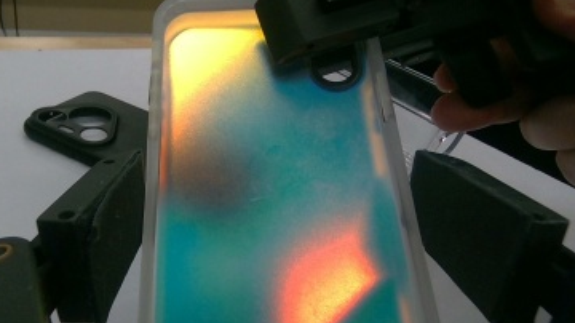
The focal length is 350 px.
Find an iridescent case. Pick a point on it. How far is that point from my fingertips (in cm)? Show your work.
Where the fingertips would meet: at (272, 172), depth ≈ 11.2 cm
Iridescent case: at (285, 274), depth ≈ 7.8 cm
Forward = object depth - fingertip depth = 7.8 - 11.2 = -3.4 cm
Right of the fingertips ≈ 0.0 cm
Down from the fingertips ≈ 2.2 cm
Straight-line distance = √(forward² + right² + down²) = √((-3.4)² + 0.0² + 2.2²) = 4.0 cm
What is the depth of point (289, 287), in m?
0.077
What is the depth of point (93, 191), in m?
0.072
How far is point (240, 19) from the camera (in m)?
0.110
